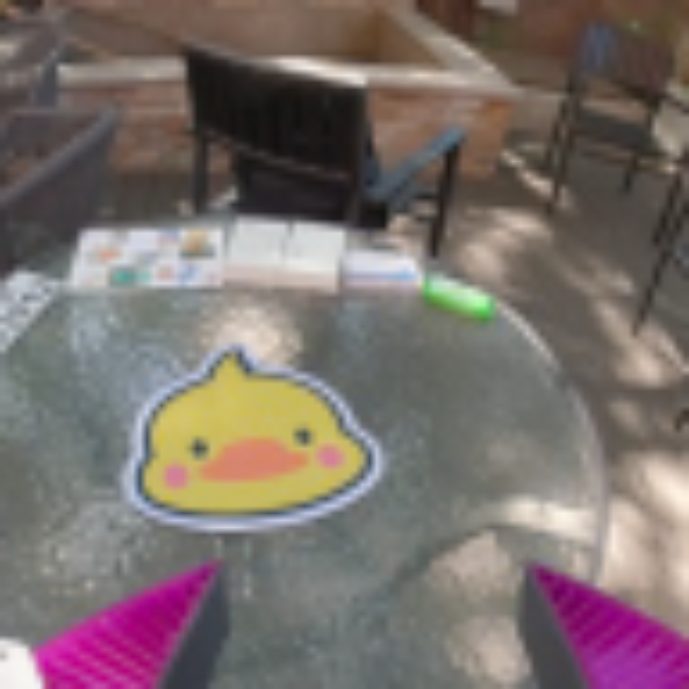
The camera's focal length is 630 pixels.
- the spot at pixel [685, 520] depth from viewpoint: 146 cm.
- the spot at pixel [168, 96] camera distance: 233 cm.
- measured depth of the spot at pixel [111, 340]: 70 cm.
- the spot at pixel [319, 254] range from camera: 83 cm.
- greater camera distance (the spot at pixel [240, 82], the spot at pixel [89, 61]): The spot at pixel [89, 61].
